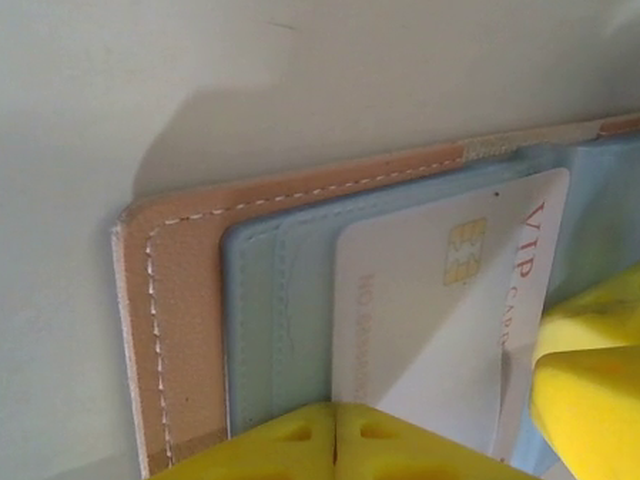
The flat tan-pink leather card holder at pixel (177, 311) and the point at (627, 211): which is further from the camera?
point at (627, 211)
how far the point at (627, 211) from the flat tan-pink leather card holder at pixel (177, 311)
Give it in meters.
0.112
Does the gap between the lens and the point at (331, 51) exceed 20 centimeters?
no
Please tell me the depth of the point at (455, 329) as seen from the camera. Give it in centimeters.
10.4
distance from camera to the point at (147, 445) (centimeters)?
7.6
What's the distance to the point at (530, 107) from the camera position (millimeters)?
107
